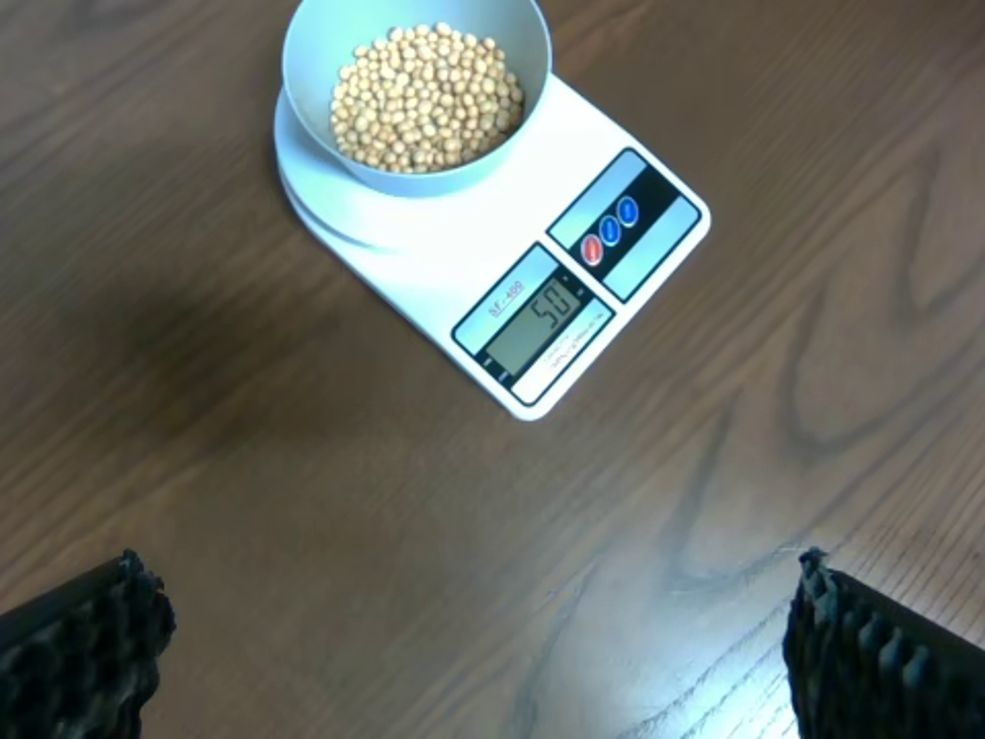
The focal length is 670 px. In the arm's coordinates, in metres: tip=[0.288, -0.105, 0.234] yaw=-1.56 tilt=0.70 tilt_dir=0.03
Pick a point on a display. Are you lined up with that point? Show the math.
Display: at (550, 308)
Spot straight below the gripper: (485, 558)
Offset right in the image ≈ 0.033 m
Offset up in the image ≈ 0.123 m
Image right, in the arm's axes = (cos(yaw), sin(yaw)) = (cos(-1.56), sin(-1.56)) = (0.011, -1.000)
Image up, in the arm's axes = (-sin(yaw), cos(yaw)) = (1.000, 0.011)
Move = offset right · image right + offset up · image up = 0.033 · (0.011, -1.000) + 0.123 · (1.000, 0.011) = (0.123, -0.032) m
New position = tip + move = (0.288, -0.105) + (0.123, -0.032) = (0.411, -0.137) m
Distance to move = √(0.123² + (-0.032)²) = 0.127 m
Lined up (within 0.02 m)? 0.127 ≥ 0.02, so no
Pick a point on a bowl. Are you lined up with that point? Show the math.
Bowl: at (323, 33)
Spot straight below the gripper: (485, 558)
Offset right in the image ≈ -0.077 m
Offset up in the image ≈ 0.242 m
Image right, in the arm's axes = (cos(yaw), sin(yaw)) = (cos(-1.56), sin(-1.56)) = (0.011, -1.000)
Image up, in the arm's axes = (-sin(yaw), cos(yaw)) = (1.000, 0.011)
Move = offset right · image right + offset up · image up = -0.077 · (0.011, -1.000) + 0.242 · (1.000, 0.011) = (0.241, 0.080) m
New position = tip + move = (0.288, -0.105) + (0.241, 0.080) = (0.529, -0.025) m
Distance to move = √(0.241² + 0.080²) = 0.254 m
Lined up (within 0.02 m)? 0.254 ≥ 0.02, so no
